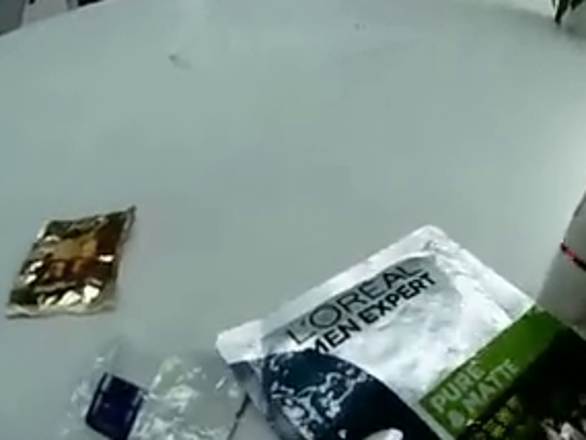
Distance, point x=568, y=321 to point x=393, y=161? Measure in inches.
Answer: 5.5
Which one is closer to the lens, point x=272, y=35 or point x=237, y=1, in this image?
Answer: point x=272, y=35
What is the depth value of point x=432, y=128? Measure in inches.
Answer: 11.6
how far is point x=432, y=128 from point x=237, y=1 in real life
Measure in inches.
Answer: 20.1
Pick the nearer of point x=295, y=401 and point x=393, y=161.
Answer: point x=295, y=401
